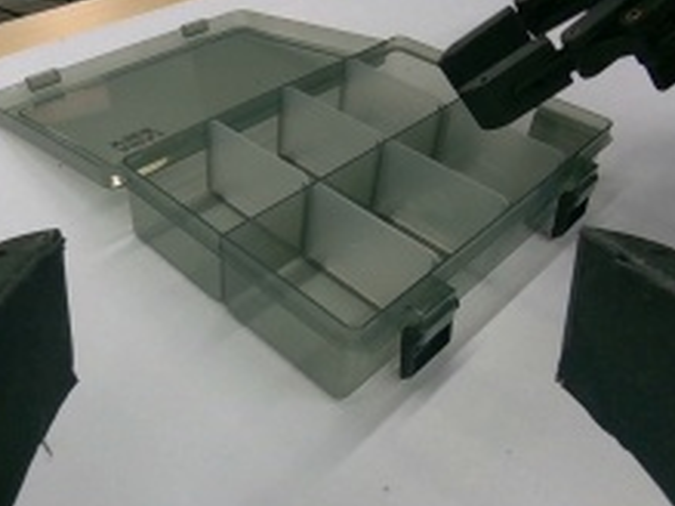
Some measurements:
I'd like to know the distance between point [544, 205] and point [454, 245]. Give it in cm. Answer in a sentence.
Point [544, 205] and point [454, 245] sit about 4 cm from each other.
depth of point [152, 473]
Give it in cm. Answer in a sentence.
The camera sees point [152, 473] at a depth of 21 cm.
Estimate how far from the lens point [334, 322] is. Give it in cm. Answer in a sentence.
Relative to the camera, point [334, 322] sits at a depth of 22 cm.
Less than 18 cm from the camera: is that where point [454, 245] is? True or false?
false
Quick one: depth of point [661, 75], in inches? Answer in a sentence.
Measured from the camera, point [661, 75] is 10 in away.
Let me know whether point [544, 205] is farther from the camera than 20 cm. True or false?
true
